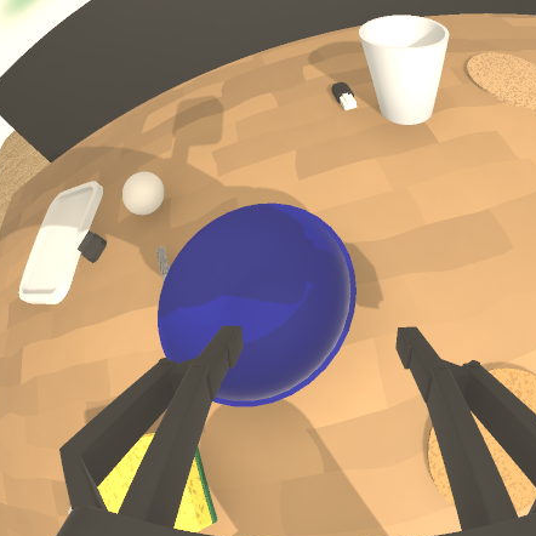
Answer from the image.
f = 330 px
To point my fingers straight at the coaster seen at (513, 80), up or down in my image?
up

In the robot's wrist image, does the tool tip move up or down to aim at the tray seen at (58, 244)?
up

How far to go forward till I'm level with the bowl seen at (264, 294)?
about 5.8 centimeters

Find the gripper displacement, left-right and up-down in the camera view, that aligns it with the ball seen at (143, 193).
left by 14.9 centimeters, then up by 7.5 centimeters

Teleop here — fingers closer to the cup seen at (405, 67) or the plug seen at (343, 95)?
the cup

